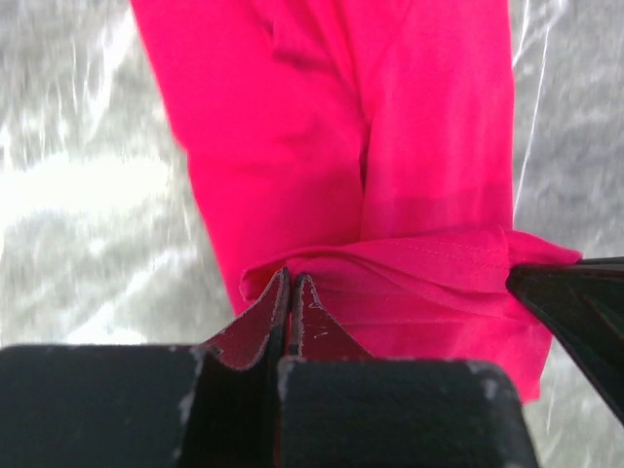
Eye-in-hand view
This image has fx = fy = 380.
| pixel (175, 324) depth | 207 mm |
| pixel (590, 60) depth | 267 mm |
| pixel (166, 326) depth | 206 mm |
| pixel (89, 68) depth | 184 mm |
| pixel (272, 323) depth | 94 mm |
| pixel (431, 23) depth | 204 mm |
